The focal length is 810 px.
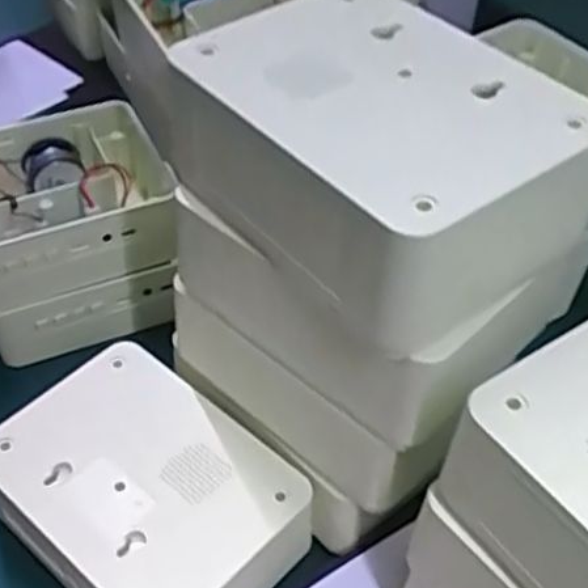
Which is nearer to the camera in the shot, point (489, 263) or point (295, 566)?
point (489, 263)

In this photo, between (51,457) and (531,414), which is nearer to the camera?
(531,414)

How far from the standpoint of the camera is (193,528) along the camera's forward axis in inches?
14.11

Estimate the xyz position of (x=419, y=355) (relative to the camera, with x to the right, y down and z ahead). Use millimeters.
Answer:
(43, 21, 282)

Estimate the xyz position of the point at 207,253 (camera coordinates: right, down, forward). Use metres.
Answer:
(-0.038, -0.018, 0.352)

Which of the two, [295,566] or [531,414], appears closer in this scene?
[531,414]

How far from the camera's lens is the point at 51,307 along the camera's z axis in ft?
1.511

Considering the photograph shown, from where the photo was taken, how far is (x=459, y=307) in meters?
0.282

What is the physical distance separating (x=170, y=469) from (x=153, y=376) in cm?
5.7

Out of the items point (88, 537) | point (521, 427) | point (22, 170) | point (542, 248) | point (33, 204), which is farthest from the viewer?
point (22, 170)

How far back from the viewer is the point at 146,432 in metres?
0.385

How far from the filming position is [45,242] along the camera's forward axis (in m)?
0.430

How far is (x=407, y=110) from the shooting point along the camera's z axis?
0.296m

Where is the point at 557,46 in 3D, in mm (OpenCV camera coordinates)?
(151, -142, 484)

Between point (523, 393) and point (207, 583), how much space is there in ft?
0.519

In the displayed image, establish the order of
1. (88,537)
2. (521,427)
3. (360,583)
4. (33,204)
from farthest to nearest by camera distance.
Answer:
(33,204)
(360,583)
(88,537)
(521,427)

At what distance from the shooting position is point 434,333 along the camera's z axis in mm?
282

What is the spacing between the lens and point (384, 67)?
0.993 ft

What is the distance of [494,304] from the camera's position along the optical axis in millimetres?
296

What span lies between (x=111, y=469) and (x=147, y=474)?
0.055ft

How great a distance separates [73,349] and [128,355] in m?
0.078

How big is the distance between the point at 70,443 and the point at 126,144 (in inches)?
8.33

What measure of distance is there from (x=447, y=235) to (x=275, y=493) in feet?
0.561
